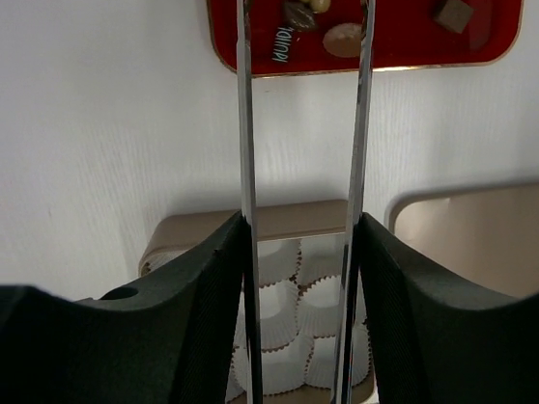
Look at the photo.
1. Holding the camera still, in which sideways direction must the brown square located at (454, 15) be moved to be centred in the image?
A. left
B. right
A. left
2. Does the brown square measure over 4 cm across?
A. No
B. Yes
A. No
